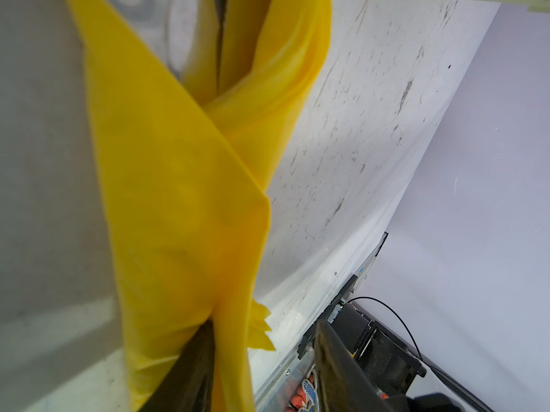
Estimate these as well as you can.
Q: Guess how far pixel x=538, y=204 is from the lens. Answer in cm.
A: Depth: 46.7 cm.
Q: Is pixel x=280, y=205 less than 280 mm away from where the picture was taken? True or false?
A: true
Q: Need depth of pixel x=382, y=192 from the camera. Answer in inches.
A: About 13.1 in.
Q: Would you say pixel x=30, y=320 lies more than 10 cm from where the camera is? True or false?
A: false
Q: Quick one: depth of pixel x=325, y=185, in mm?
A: 157 mm or so.
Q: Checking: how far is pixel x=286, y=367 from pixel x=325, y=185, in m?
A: Looks like 0.339 m.
